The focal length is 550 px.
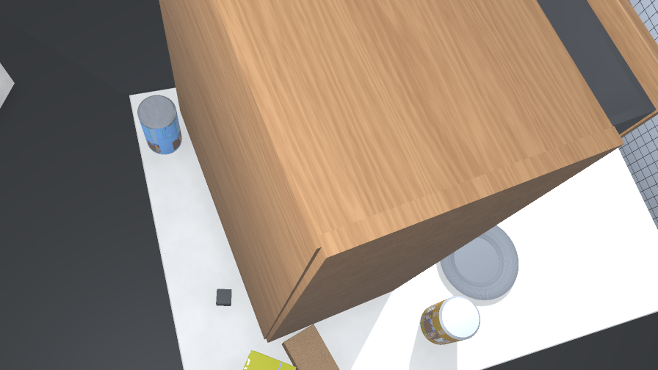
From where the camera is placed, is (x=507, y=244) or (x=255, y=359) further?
(x=507, y=244)

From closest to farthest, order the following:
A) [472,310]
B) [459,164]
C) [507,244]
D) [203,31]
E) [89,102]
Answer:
[459,164] → [203,31] → [472,310] → [507,244] → [89,102]

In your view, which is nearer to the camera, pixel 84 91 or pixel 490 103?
pixel 490 103

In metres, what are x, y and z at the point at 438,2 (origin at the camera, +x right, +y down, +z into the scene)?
(0.088, -0.147, 0.447)

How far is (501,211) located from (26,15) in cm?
193.9

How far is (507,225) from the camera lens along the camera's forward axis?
3.723 ft

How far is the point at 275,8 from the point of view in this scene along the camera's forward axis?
420 mm

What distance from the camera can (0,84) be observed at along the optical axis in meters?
1.73

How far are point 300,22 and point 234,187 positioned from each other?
29.4 cm

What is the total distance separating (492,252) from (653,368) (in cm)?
114.4

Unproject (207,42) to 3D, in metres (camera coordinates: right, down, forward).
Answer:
(-0.111, -0.130, 0.507)

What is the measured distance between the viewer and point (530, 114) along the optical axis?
423 mm

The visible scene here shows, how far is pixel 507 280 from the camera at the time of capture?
1.08 m

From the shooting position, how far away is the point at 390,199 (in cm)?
38.0

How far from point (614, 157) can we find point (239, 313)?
2.898ft

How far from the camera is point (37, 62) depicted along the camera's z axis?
1.86 metres

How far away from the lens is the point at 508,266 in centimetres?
109.0
